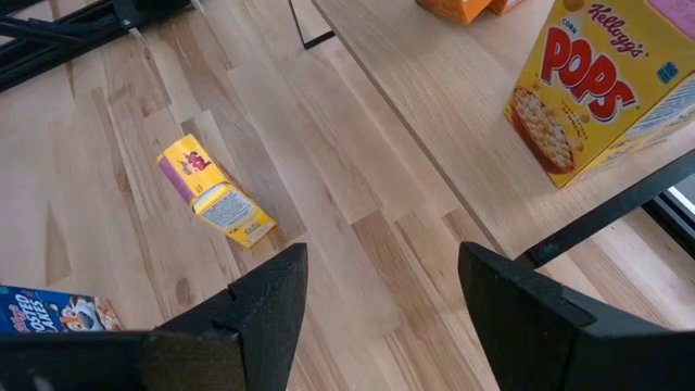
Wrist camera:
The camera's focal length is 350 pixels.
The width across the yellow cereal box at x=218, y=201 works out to 3.9 centimetres.
